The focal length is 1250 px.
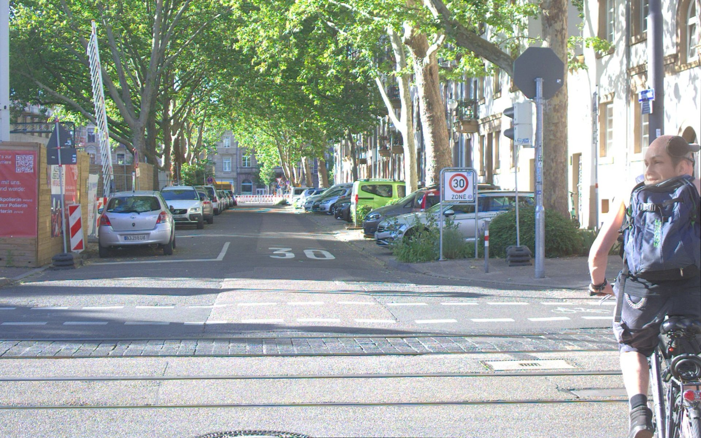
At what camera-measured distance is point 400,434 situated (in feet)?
25.8

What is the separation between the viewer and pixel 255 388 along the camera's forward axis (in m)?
9.89

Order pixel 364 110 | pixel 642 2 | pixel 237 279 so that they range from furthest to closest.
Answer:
pixel 364 110, pixel 642 2, pixel 237 279

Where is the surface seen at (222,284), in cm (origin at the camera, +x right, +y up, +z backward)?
(-209, -114, -2073)

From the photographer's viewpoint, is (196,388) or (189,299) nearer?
(196,388)

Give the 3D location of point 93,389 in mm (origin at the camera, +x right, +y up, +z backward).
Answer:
(-2027, -1379, -9941)

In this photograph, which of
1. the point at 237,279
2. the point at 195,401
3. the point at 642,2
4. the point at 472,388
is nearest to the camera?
the point at 195,401

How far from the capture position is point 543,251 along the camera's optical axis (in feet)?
80.5

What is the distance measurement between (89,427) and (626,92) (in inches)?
1167

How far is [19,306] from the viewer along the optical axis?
17.0 m

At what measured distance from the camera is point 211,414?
8596mm

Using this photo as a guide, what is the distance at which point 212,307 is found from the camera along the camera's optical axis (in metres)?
16.9

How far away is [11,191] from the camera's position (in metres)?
25.1

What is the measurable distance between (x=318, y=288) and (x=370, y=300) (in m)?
2.19

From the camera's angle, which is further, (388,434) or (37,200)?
(37,200)

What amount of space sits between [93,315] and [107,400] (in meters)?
6.62

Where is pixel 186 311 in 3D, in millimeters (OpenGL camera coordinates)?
(-2110, -1253, -16348)

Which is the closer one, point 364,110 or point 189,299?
point 189,299

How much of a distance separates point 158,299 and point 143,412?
365 inches

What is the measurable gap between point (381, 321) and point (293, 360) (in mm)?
3399

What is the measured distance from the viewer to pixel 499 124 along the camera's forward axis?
2176 inches

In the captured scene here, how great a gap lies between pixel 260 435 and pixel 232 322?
284 inches

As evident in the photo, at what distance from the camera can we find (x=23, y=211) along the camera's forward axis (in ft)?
82.5
